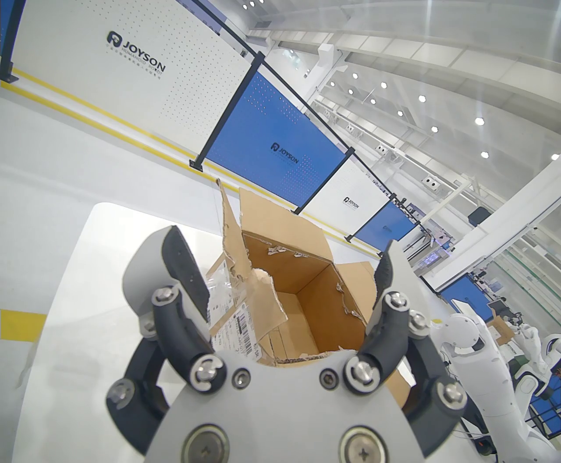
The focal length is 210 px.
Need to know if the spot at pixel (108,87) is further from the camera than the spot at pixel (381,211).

no

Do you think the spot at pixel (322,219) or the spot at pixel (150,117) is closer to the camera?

the spot at pixel (150,117)

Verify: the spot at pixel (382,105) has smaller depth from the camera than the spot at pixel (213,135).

no

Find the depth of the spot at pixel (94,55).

1.37 meters

